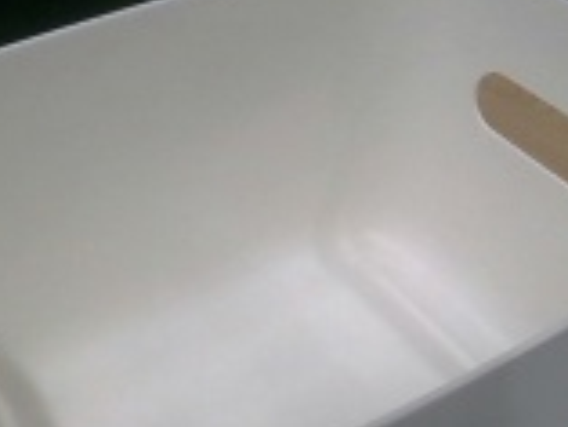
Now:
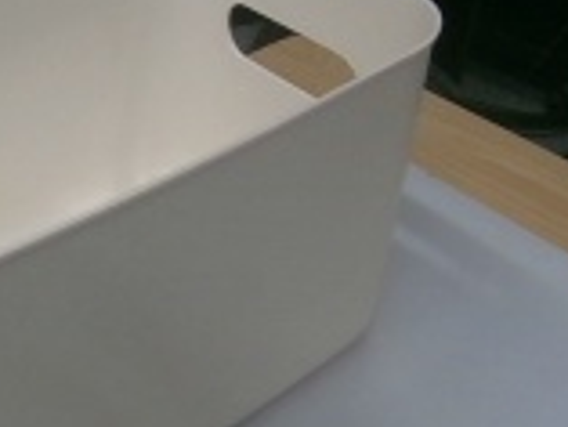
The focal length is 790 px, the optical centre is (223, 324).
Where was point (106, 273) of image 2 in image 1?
out of view
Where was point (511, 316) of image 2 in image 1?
out of view
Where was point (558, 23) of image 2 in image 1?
out of view
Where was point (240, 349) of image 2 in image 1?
out of view
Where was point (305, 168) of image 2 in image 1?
out of view
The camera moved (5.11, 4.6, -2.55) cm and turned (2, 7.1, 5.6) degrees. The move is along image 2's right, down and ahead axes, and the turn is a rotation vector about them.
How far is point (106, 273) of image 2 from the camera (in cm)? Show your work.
Same point in image 1: out of view, so can't triangulate
Depth by eye ≈ 20.5 cm
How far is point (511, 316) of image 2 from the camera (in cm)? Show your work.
Same point in image 1: out of view, so can't triangulate
Depth by eye ≈ 36.3 cm
